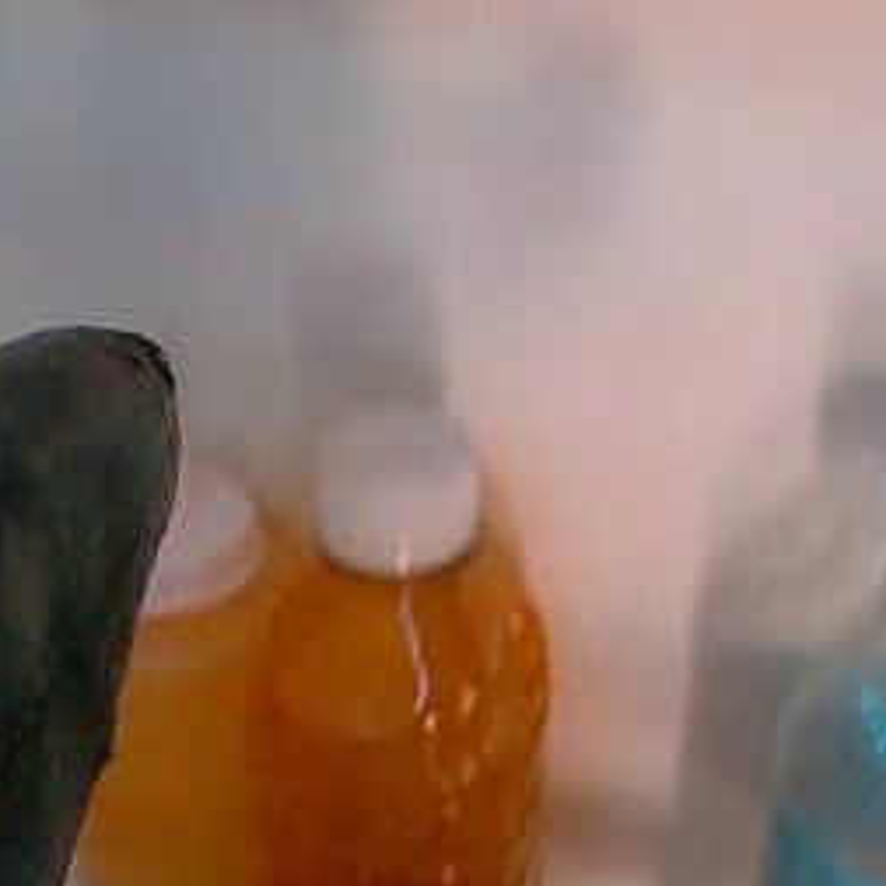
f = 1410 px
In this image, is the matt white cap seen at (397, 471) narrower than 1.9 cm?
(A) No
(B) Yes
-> (A) No
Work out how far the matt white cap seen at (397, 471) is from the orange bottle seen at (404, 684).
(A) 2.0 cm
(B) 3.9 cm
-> (B) 3.9 cm
